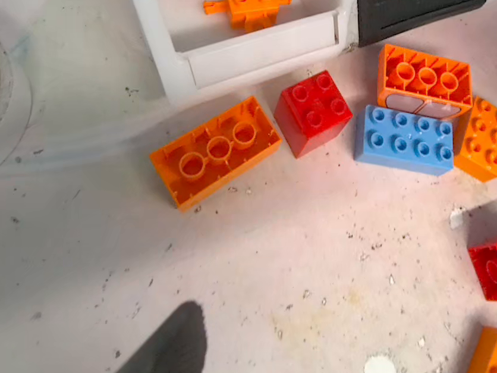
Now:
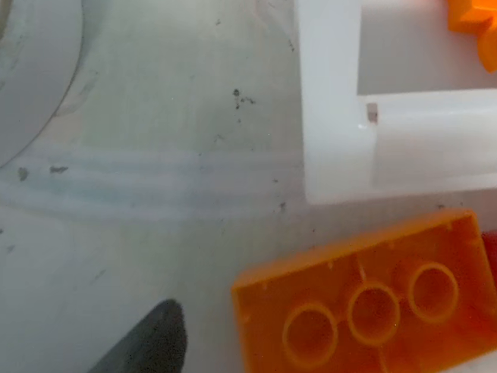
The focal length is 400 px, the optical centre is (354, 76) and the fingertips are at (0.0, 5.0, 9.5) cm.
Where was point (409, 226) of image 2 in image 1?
[226, 109]
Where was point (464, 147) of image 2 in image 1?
[234, 63]
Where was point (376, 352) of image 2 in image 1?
[224, 163]
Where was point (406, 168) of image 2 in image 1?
[210, 77]
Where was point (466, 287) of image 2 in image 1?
[258, 127]
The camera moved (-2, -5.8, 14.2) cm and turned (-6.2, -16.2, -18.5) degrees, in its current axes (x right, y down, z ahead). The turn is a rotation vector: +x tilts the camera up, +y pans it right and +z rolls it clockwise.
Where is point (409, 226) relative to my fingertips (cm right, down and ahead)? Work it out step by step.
In image 1: (226, 109)
Lens distortion: small
Without the rotation = (226, 109) rotated by (6.2, 16.2, 18.5) degrees = (345, 43)
Disparity in y = 43 - 226 = -183 px
Pixels from centre = 43 - 76 = -33 px
Depth = (focal length * move down - pixels from centre * move ahead) / disparity = (400 * (-5.8) - (-33) * 14.2) / (-183) = (-2320 - (-468.6)) / (-183) = -1851.4 / (-183) = 10.1 cm
Right of the camera: about 1.4 cm
Down from the camera: about 3.5 cm
Offset = (right, down, depth) - fingertips = (1.4, 3.5, 10.1) - (0.0, 5.0, 9.5) = (1.4, -1.5, 0.6) cm
Would closing now pinch that exact spot? maybe
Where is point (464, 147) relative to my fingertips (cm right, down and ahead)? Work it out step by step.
In image 1: (234, 63)
Lens distortion: small
Without the rotation = (234, 63) rotated by (6.2, 16.2, 18.5) degrees = (365, 3)
Disparity in y = 3 - 147 = -144 px
Pixels from centre = 3 - 76 = -73 px
Depth = (focal length * move down - pixels from centre * move ahead) / disparity = (400 * (-5.8) - (-73) * 14.2) / (-144) = (-2320 - (-1036.6)) / (-144) = -1283.4 / (-144) = 8.9 cm
Right of the camera = (x - centre x) * depth / focal length = (464 - 354) * 8.9 / 400 = 2.4 cm
Down from the camera = (y - centre y) * depth / focal length = (147 - 76) * 8.9 / 400 = 1.6 cm
Offset = (right, down, depth) - fingertips = (2.4, 1.6, 8.9) - (0.0, 5.0, 9.5) = (2.4, -3.4, -0.6) cm
Would closing now pinch that exact spot? no
